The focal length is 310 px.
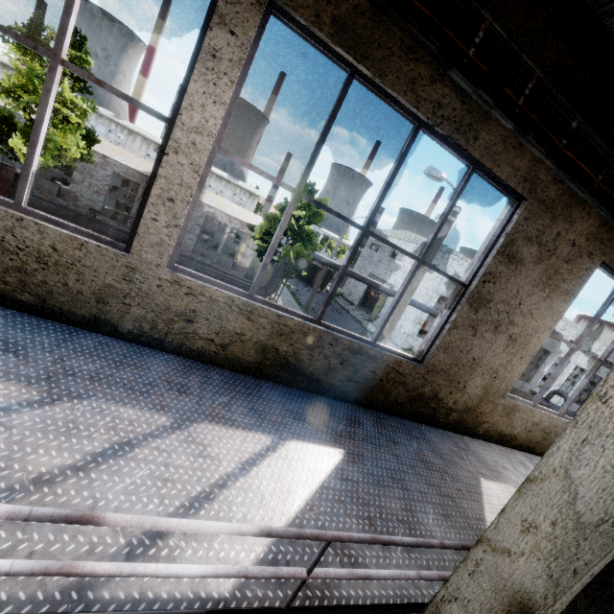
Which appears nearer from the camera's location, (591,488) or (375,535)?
(591,488)

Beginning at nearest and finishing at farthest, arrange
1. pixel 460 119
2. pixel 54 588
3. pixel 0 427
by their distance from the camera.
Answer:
pixel 54 588, pixel 0 427, pixel 460 119

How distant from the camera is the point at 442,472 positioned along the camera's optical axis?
12.8 ft

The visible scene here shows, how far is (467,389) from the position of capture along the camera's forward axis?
5020 mm

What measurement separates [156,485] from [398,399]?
3.59 meters

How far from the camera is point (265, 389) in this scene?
3.77 metres

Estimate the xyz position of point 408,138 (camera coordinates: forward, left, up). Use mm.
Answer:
(3469, -1144, 1902)

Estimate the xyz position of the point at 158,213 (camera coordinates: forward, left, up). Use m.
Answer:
(2.99, 1.44, 0.91)

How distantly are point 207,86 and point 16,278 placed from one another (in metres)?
2.50

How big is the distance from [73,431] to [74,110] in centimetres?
2065

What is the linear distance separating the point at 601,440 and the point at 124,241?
2228 cm

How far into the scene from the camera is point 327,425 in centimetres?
367

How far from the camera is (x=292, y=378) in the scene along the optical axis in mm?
4059

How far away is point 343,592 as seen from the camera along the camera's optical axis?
1961mm

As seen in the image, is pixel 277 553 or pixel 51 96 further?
pixel 51 96

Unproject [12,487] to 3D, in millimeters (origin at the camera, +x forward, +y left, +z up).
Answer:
(1657, 1587, -976)

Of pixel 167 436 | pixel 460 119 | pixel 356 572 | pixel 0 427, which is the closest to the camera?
pixel 356 572

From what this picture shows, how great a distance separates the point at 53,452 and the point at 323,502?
1.98 m

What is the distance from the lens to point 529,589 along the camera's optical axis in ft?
4.41

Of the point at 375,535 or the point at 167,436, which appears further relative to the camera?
the point at 167,436

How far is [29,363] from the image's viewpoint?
8.11 feet

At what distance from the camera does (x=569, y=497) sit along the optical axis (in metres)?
1.33

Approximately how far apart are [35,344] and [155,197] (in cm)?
169
